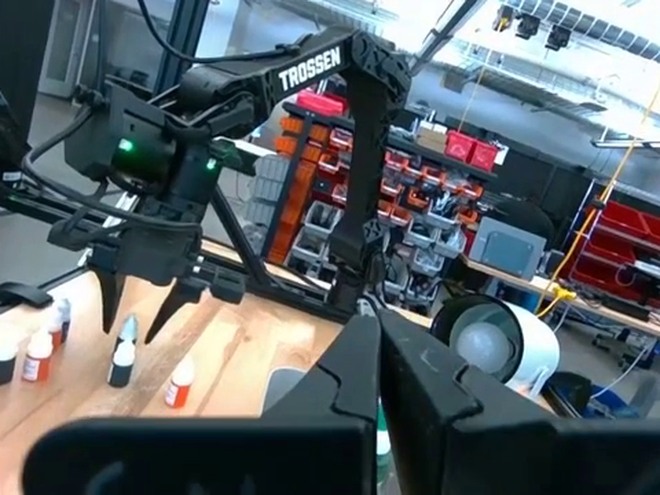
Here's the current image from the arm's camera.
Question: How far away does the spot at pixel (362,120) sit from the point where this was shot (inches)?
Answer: 23.4 inches

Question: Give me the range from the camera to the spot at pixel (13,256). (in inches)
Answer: 87.3 inches

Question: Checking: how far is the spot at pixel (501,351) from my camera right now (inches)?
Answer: 19.4 inches

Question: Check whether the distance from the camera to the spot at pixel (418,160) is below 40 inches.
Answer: no

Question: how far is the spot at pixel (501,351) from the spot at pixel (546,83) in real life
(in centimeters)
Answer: 434.3 centimeters

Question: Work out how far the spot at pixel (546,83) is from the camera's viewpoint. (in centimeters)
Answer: 408.3 centimeters

